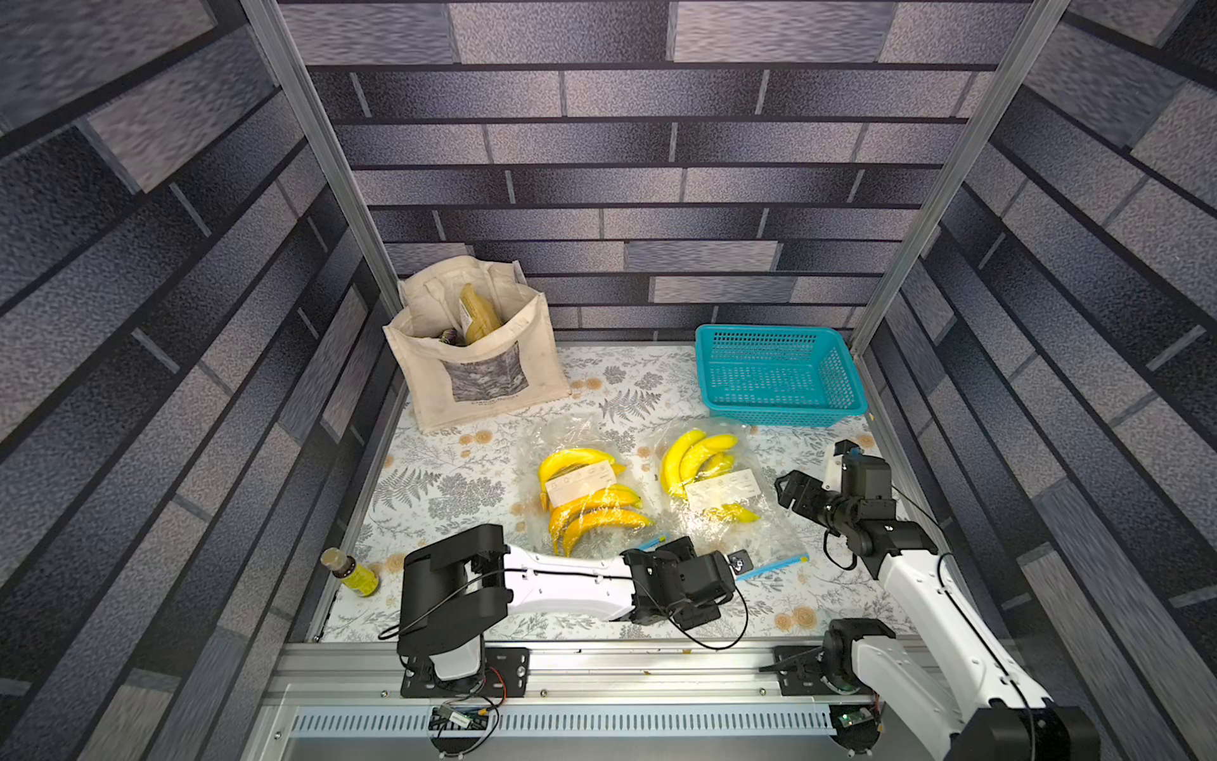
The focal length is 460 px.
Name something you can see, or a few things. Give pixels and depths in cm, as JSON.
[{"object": "teal plastic basket", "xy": [751, 374], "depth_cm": 117.3}, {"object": "beige canvas tote bag", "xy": [518, 364], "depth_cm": 98.4}, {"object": "yellow item in tote", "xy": [486, 319], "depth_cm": 95.2}]
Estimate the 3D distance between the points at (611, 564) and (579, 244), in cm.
73.4
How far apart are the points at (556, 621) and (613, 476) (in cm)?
27.5
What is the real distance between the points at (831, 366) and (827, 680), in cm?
66.2
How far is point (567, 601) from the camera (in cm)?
49.7
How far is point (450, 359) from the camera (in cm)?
86.2
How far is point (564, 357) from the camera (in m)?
1.21
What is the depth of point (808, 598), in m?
0.83
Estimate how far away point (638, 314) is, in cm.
120.9
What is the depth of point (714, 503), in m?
0.89
